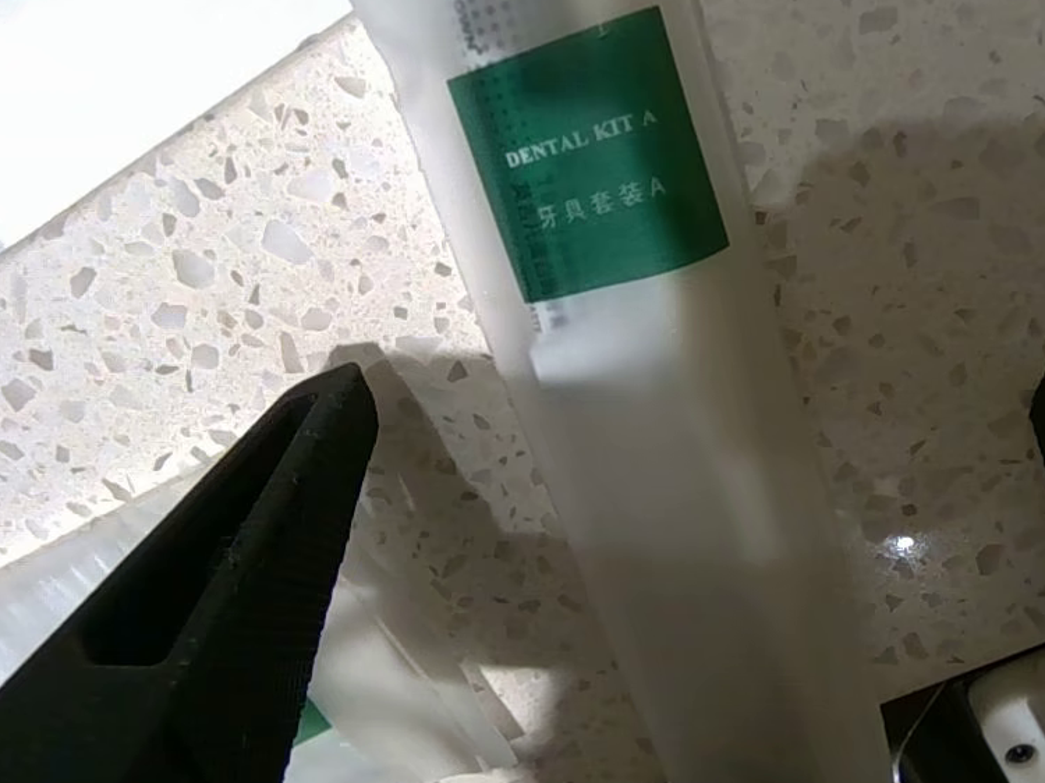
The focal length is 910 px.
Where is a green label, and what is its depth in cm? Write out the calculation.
Position in the image: (577, 117)
Endpoints: (552, 43), (631, 279)
Size in the image = √((631 - 552)² + (279 - 43)²) = 249 px
Physical size ≈ 2.8 cm
Distance = focal length × physical size / size in the image = 910 × 2.8 / 249 = 10.2 cm
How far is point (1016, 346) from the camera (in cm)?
12.7
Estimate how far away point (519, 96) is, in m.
0.10
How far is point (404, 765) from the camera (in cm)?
16.3
